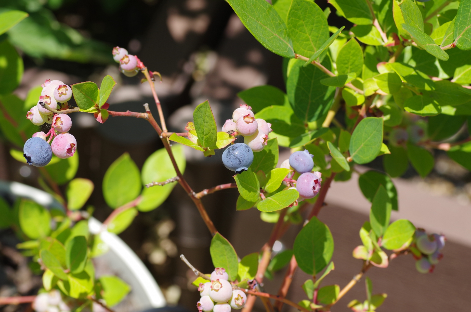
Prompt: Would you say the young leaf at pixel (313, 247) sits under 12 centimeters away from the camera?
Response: No.

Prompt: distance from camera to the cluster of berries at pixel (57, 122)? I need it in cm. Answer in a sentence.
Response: The cluster of berries at pixel (57, 122) appears at a camera distance of 20.5 centimeters.

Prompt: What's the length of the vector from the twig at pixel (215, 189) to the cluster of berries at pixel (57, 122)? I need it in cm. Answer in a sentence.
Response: Measured point to point, the twig at pixel (215, 189) and the cluster of berries at pixel (57, 122) are 7.7 centimeters apart.

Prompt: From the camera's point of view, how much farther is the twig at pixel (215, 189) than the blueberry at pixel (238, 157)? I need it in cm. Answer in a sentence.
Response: Depth-wise, the twig at pixel (215, 189) exceeds the blueberry at pixel (238, 157) by 3.3 centimeters.

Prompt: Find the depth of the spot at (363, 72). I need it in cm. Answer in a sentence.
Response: The photo places the spot at (363, 72) at a depth of 25.2 centimeters.

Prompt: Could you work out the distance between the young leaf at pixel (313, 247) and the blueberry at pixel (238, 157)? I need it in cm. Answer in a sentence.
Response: The estimated distance from the blueberry at pixel (238, 157) to the young leaf at pixel (313, 247) is 8.6 centimeters.

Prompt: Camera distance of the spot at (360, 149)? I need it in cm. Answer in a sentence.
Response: Looking through the camera, the spot at (360, 149) is about 24.2 centimeters away.

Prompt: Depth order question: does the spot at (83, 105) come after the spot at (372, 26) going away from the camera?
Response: No.

